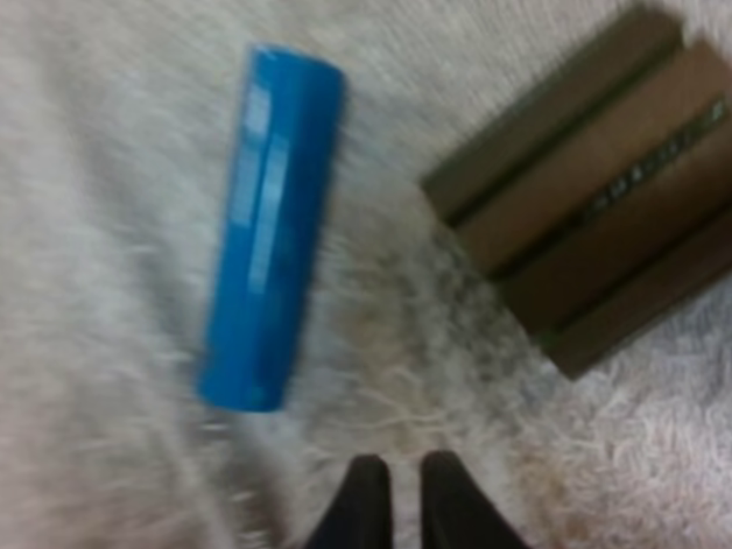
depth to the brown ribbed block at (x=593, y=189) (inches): 3.6
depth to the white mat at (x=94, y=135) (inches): 6.0
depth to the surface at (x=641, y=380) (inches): 5.0
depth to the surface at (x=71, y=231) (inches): 6.1
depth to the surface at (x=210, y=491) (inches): 5.8
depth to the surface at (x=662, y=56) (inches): 3.6
